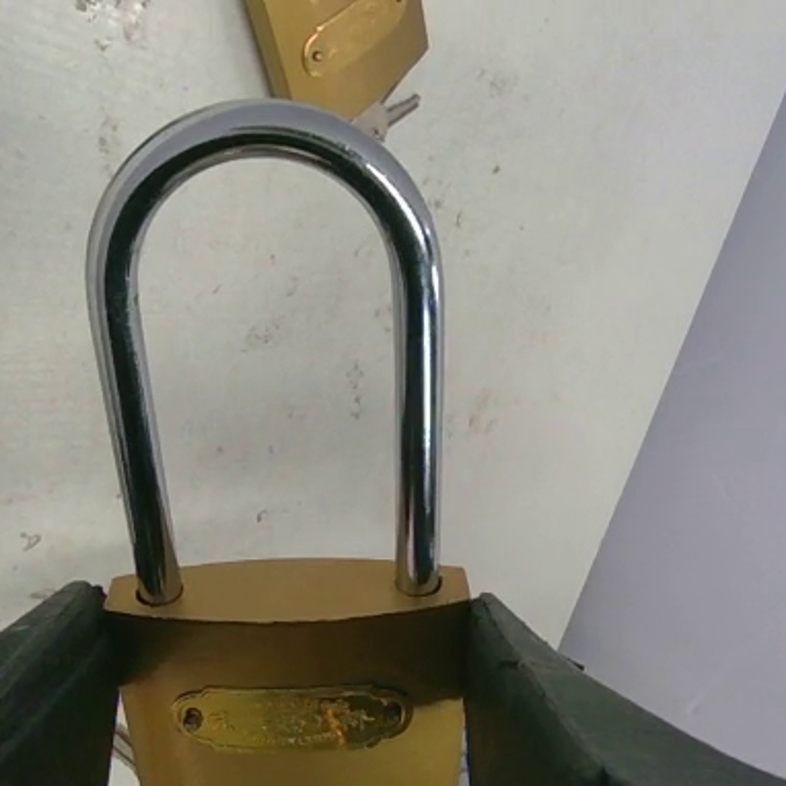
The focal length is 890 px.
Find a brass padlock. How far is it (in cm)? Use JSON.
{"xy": [295, 653], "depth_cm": 12.5}
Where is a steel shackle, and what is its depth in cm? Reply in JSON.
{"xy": [260, 128], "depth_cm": 11.0}
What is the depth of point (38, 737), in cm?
9.9
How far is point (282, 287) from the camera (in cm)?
32.9
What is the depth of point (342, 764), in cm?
13.0
